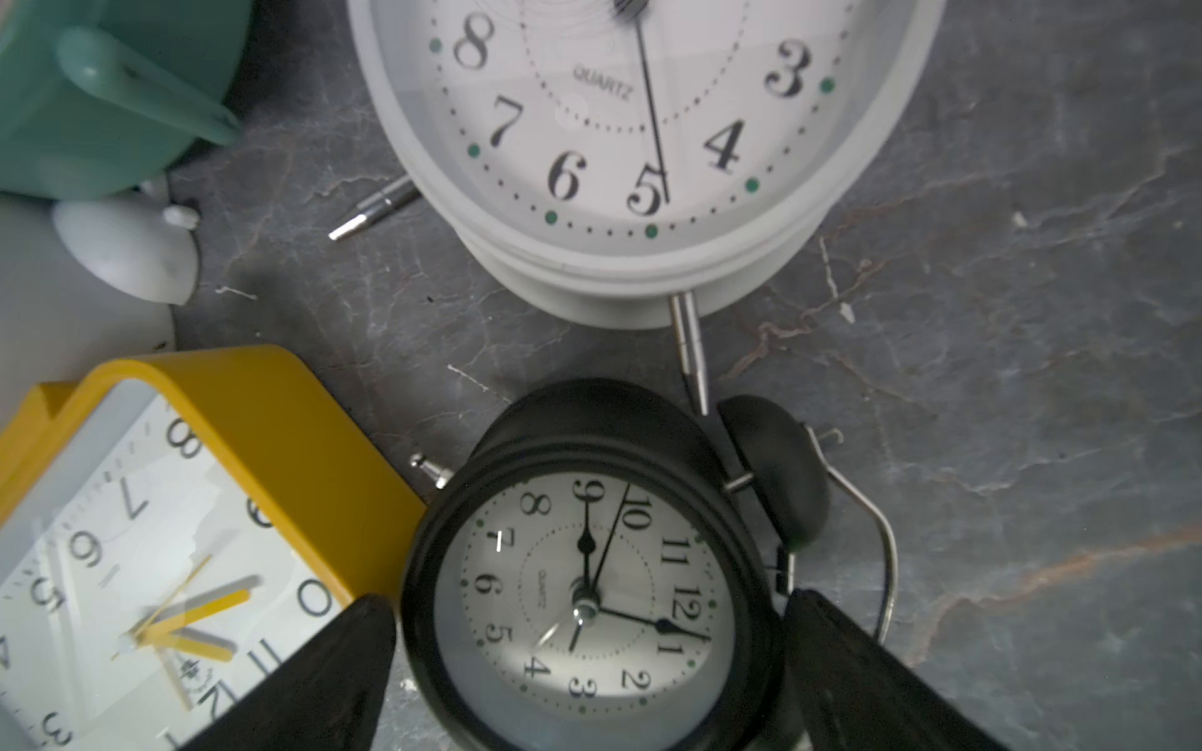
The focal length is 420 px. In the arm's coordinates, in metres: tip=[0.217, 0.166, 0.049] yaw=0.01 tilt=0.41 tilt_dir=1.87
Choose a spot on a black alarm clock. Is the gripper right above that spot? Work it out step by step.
Black alarm clock: pixel (585, 584)
Going straight down, the gripper lands at: (591, 613)
Offset right in the picture ~ -0.001 m
Offset up in the picture ~ 0.007 m
Picture right, in the arm's axes = (cos(yaw), sin(yaw)) = (cos(0.01), sin(0.01)) = (1.000, 0.010)
Picture up, in the arm's axes = (-sin(yaw), cos(yaw)) = (-0.010, 1.000)
Move = offset right * picture right + offset up * picture up = -0.001 * (1.000, 0.010) + 0.007 * (-0.010, 1.000) = (-0.001, 0.007) m
Goal = tip + move = (0.217, 0.166) + (-0.001, 0.007) = (0.216, 0.173) m
Length of the move = sqrt((-0.001)**2 + 0.007**2) = 0.007 m
Lined up (within 0.02 m)? 0.007 < 0.02, so yes
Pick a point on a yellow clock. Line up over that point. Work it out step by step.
Yellow clock: pixel (162, 553)
Going straight down, the gripper lands at: (591, 613)
Offset right in the picture ~ -0.127 m
Offset up in the picture ~ -0.001 m
Picture right, in the arm's axes = (cos(yaw), sin(yaw)) = (cos(0.01), sin(0.01)) = (1.000, 0.010)
Picture up, in the arm's axes = (-sin(yaw), cos(yaw)) = (-0.010, 1.000)
Move = offset right * picture right + offset up * picture up = -0.127 * (1.000, 0.010) + (-0.001) * (-0.010, 1.000) = (-0.127, -0.002) m
Goal = tip + move = (0.217, 0.166) + (-0.127, -0.002) = (0.090, 0.164) m
Length of the move = sqrt((-0.127)**2 + (-0.002)**2) = 0.127 m
Already lined up (within 0.02 m)? 0.127 >= 0.02, so no
